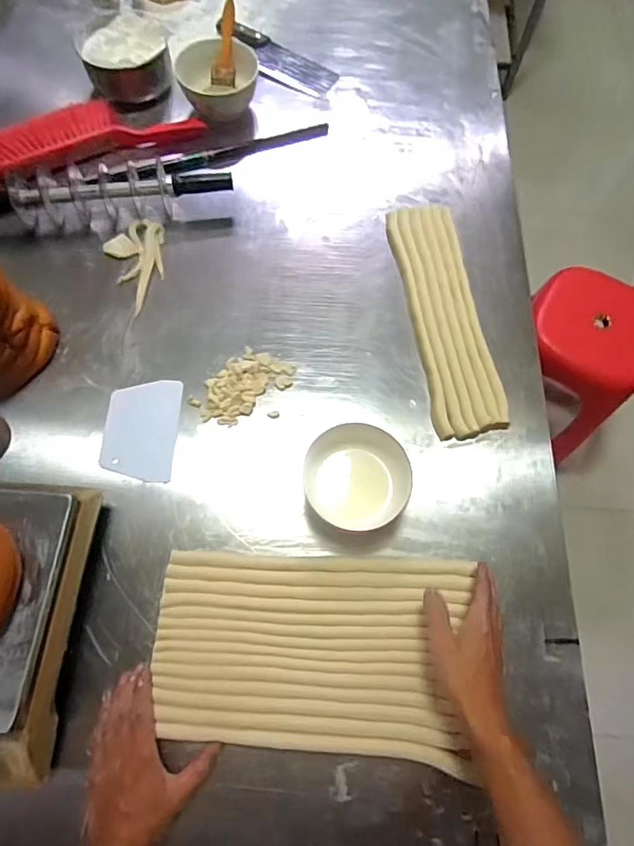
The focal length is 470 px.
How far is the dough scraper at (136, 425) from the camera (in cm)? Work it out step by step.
Edge pixels: (162, 380), (146, 483)
Actual size ≈ 14.8 cm
Apparent size = sqrt((162 - 146)^2 + (483 - 380)^2) = 104 px
Distance = focal length * actual size / apparent size = 470 * 14.8 / 104 = 66.9 cm
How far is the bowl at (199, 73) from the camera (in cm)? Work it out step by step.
Edge pixels: (215, 37), (215, 123)
Actual size ≈ 16.0 cm
Apparent size = 123 - 37 = 86 px
Distance = focal length * actual size / apparent size = 470 * 16.0 / 86 = 87.4 cm
